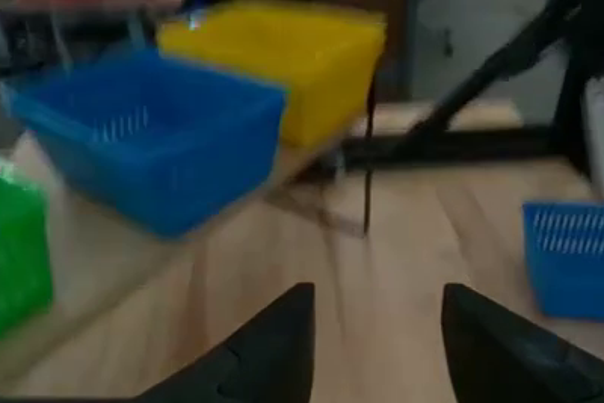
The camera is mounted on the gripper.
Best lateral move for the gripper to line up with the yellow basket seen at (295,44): left.
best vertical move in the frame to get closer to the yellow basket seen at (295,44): up
